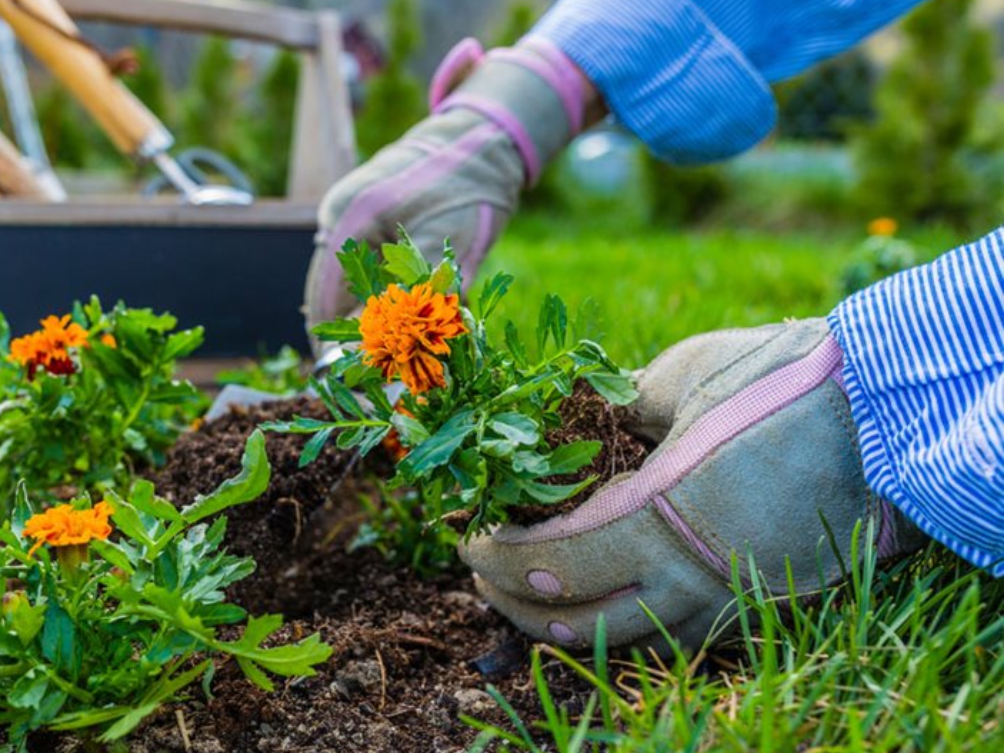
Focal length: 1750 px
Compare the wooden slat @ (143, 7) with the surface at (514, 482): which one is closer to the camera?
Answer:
the surface at (514, 482)
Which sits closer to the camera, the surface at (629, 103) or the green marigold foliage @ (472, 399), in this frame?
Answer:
the green marigold foliage @ (472, 399)
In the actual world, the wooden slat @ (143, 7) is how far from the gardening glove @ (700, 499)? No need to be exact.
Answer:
65 cm
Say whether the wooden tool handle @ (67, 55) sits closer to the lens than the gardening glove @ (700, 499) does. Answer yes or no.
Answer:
no
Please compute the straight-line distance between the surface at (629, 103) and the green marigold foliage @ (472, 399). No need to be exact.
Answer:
25 cm
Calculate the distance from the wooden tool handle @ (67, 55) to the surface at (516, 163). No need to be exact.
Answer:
38 cm
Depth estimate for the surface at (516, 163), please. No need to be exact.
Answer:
85 cm
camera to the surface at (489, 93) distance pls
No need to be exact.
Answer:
85 cm
